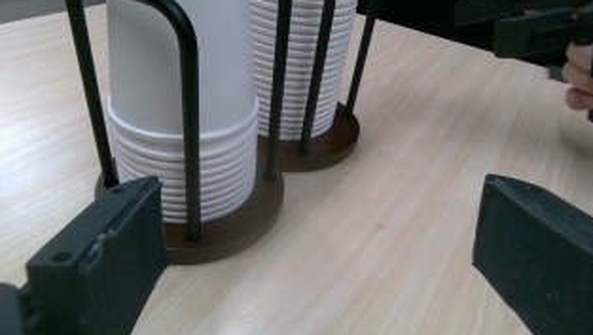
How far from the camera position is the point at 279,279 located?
20.4 centimetres

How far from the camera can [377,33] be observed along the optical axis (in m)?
0.547

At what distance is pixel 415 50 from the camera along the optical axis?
50.9 cm

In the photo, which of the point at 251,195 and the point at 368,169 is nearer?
the point at 251,195

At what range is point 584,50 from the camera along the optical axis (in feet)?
0.974

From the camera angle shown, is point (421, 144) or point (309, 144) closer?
point (309, 144)

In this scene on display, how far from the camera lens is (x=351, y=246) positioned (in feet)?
0.752

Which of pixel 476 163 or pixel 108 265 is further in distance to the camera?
pixel 476 163

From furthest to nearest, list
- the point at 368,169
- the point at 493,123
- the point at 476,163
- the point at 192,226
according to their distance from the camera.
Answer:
1. the point at 493,123
2. the point at 476,163
3. the point at 368,169
4. the point at 192,226

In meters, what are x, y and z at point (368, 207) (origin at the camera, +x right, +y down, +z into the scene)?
(0.045, 0.025, 0.258)

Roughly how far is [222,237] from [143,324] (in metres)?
0.054

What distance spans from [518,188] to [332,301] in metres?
0.129

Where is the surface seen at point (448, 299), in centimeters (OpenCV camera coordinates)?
(7.6, 6.7, 20.9)

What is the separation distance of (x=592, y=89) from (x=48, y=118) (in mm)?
394

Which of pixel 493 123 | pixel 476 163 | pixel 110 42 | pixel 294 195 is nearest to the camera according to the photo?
pixel 110 42

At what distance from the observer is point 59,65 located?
0.362m

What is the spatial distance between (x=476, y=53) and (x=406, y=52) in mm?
97

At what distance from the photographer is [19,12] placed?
1.425 meters

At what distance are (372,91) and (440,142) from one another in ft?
0.304

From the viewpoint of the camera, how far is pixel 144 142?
18.6 centimetres

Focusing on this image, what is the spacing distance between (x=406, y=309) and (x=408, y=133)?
6.89 inches

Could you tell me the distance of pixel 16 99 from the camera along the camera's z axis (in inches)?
12.09

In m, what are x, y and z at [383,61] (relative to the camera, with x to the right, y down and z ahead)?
(0.097, -0.119, 0.465)
